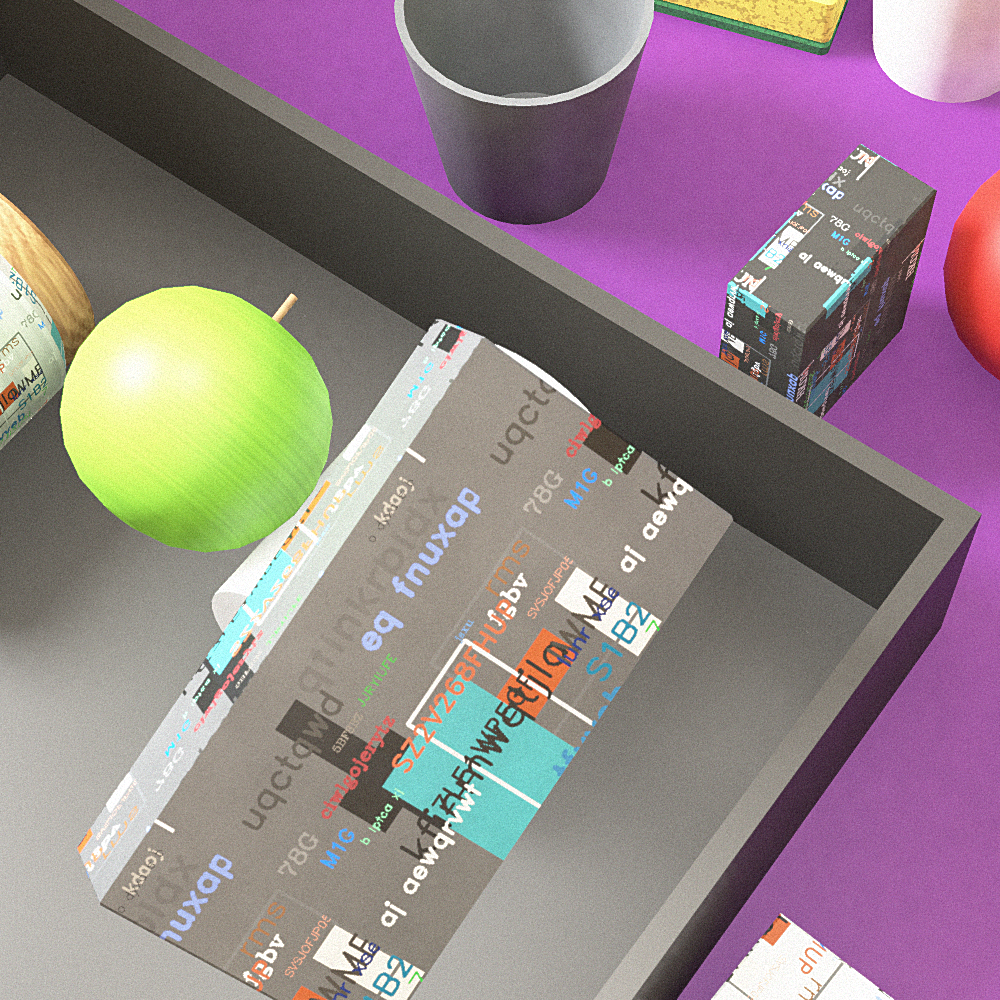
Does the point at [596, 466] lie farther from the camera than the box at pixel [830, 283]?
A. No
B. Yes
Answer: A
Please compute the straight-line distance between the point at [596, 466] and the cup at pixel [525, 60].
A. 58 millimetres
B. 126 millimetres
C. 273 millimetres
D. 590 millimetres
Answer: C
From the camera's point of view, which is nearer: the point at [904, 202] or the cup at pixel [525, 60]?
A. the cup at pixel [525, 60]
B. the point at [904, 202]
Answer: B
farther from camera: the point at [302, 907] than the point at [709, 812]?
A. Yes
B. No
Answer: B
